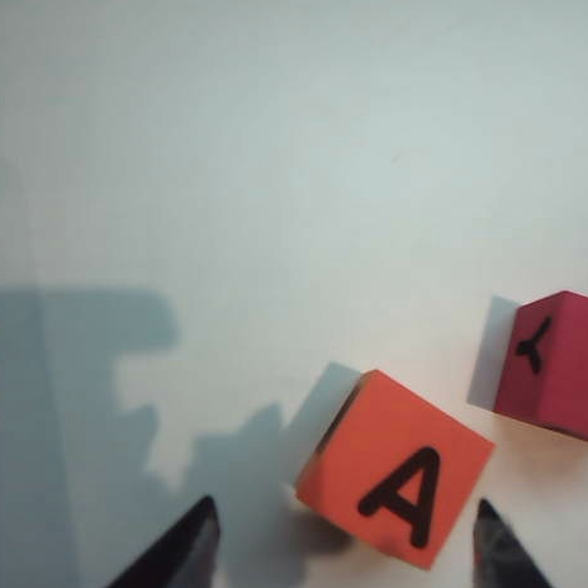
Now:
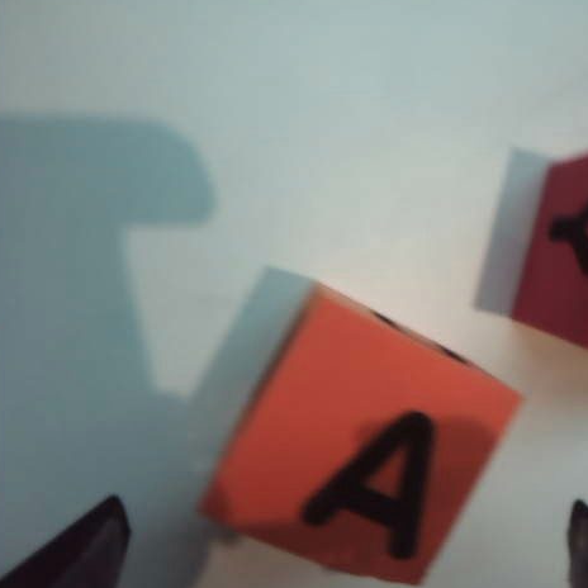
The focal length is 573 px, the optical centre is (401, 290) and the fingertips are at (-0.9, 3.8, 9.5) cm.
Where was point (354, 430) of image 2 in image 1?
[391, 456]
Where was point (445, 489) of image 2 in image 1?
[446, 504]
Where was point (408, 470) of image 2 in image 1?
[424, 487]
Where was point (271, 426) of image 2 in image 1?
[340, 449]
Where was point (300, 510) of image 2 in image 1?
[358, 505]
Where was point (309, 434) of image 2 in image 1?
[366, 455]
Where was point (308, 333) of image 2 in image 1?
[366, 392]
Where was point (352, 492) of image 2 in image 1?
[390, 497]
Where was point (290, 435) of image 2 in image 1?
[354, 455]
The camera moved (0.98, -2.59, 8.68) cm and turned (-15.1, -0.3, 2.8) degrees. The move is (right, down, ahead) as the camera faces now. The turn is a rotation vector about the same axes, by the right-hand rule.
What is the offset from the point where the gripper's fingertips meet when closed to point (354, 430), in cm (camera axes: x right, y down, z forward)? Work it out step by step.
In image 1: (391, 456)
Lens distortion: small
Corrected for the turn = (391, 456) rotated by (15.1, 0.3, -2.8) degrees = (399, 301)
Shift in y = 301 - 430 = -129 px
Pixels from centre = 301 - 290 = 11 px
Depth = (focal length * move down - pixels from centre * move ahead) / shift = (573 * (-2.59) - 11 * 8.68) / (-129) = (-1484.07 - 95.48) / (-129) = -1579.55 / (-129) = 12.2 cm
Right of the camera = (x - centre x) * depth / focal length = (354 - 401) * 12.2 / 573 = -1.0 cm
Down from the camera = (y - centre y) * depth / focal length = (430 - 290) * 12.2 / 573 = 3.0 cm
From the fingertips = (right, down, depth) - fingertips = (-1.0, 3.0, 12.2) - (-0.9, 3.8, 9.5) = (-0.1, -0.8, 2.7) cm
Between the fingers? no
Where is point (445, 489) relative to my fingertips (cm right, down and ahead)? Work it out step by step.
In image 1: (446, 504)
Lens distortion: small
Corrected for the turn = (446, 504) rotated by (15.1, 0.3, -2.8) degrees = (453, 342)
Shift in y = 342 - 489 = -147 px
Pixels from centre = 342 - 290 = 52 px
Depth = (focal length * move down - pixels from centre * move ahead) / shift = (573 * (-2.59) - 52 * 8.68) / (-147) = (-1484.07 - 451.36) / (-147) = -1935.43 / (-147) = 13.2 cm
Right of the camera = (x - centre x) * depth / focal length = (445 - 401) * 13.2 / 573 = 1.0 cm
Down from the camera = (y - centre y) * depth / focal length = (489 - 290) * 13.2 / 573 = 4.6 cm
From the fingertips = (right, down, depth) - fingertips = (1.0, 4.6, 13.2) - (-0.9, 3.8, 9.5) = (1.9, 0.8, 3.7) cm
Between the fingers? no
